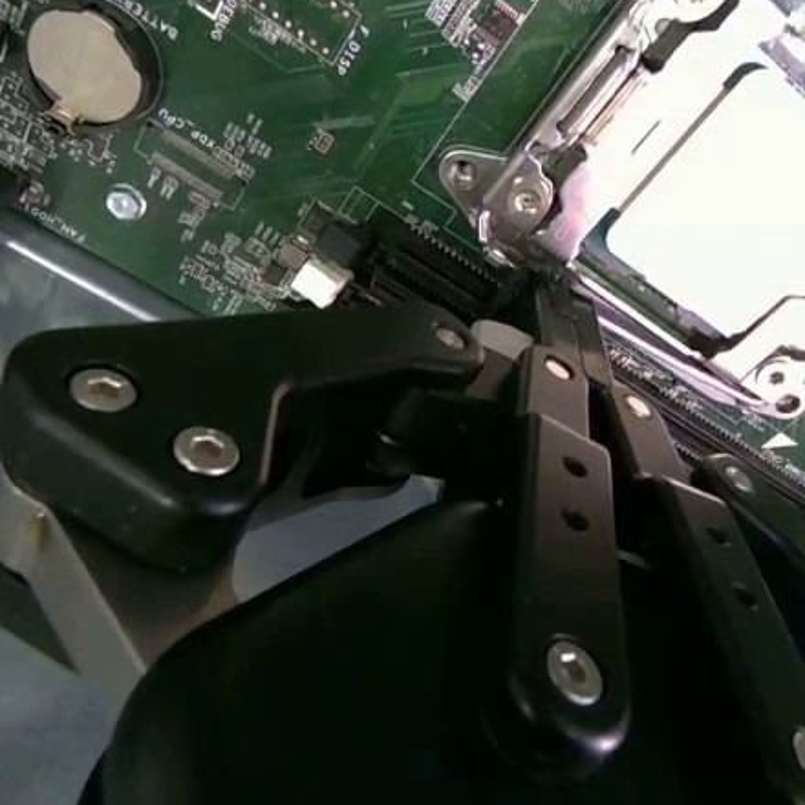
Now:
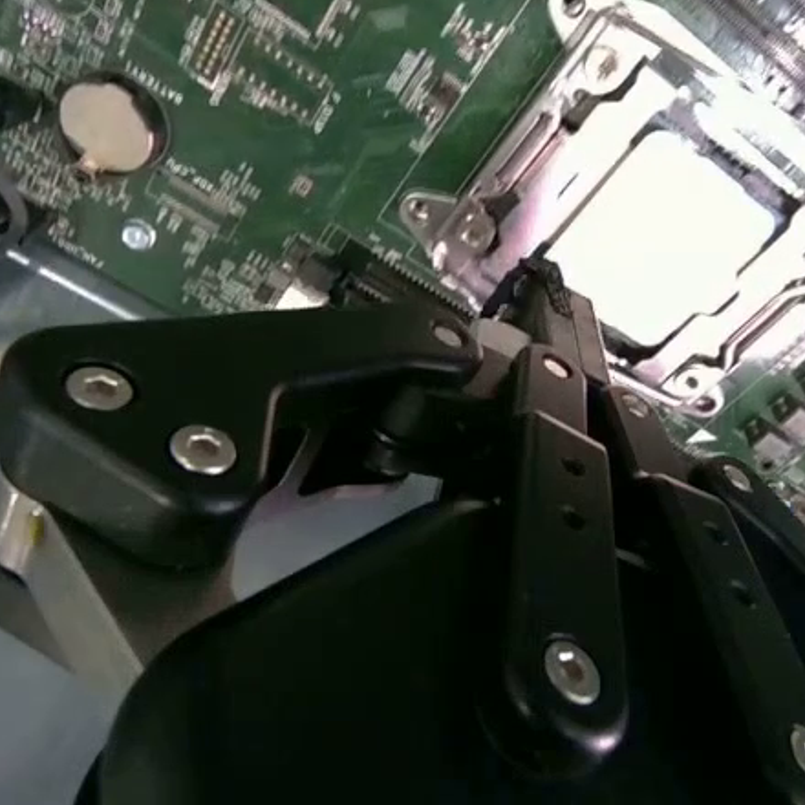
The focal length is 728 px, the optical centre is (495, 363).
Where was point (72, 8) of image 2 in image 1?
out of view
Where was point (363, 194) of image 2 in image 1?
[394, 152]
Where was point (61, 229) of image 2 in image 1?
[34, 196]
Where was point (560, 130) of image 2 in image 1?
[639, 69]
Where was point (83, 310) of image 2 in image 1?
[60, 291]
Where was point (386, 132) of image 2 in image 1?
[426, 74]
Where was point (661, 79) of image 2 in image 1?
[768, 2]
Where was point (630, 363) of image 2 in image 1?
[705, 355]
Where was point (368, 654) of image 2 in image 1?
on the gripper
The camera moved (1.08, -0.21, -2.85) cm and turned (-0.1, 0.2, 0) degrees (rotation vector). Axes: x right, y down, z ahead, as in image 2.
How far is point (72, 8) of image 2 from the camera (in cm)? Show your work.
Match in image 1: out of view, so can't triangulate
Estimated depth ≈ 14.9 cm
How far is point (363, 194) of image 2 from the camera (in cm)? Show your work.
Match in image 1: (394, 152)
Lens distortion: small
With the camera's turn undone = (394, 152) rotated by (0.1, -0.2, 0) degrees = (391, 151)
Shift in y = 151 - 194 = -43 px
Pixels from centre = 151 - 363 = -212 px
Depth = (focal length × move down - pixels from centre × move ahead) / shift = (728 × (-0.21) - (-212) × (-2.85)) / (-43) = (-152.88 - 604.2) / (-43) = -757.08 / (-43) = 17.6 cm
